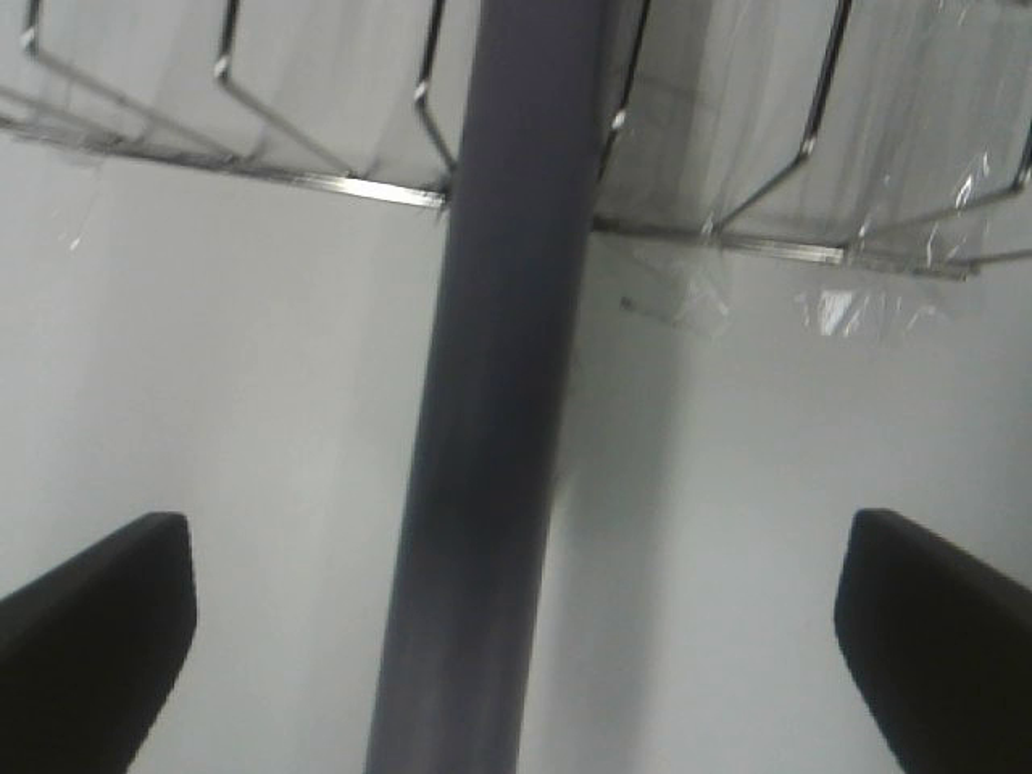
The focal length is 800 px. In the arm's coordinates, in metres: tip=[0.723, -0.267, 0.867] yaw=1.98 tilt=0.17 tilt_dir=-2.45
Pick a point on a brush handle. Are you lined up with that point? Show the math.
Brush handle: at (494, 403)
Where the gripper would land: (522, 482)
Error right in the image ≈ -0.006 m
Error up in the image ≈ 0.014 m
Image right, in the arm's axes = (cos(yaw), sin(yaw)) = (cos(1.98), sin(1.98)) = (-0.398, 0.917)
Image up, in the arm's axes = (-sin(yaw), cos(yaw)) = (-0.917, -0.398)
Move = error right × image right + error up × image up = -0.006 × (-0.398, 0.917) + 0.014 × (-0.917, -0.398) = (-0.010, -0.011) m
Target = tip + move = (0.723, -0.267) + (-0.010, -0.011) = (0.713, -0.278) m
Distance to move = √((-0.010)² + (-0.011)²) = 0.015 m
Lined up (within 0.02 m)? 0.015 < 0.02, so yes
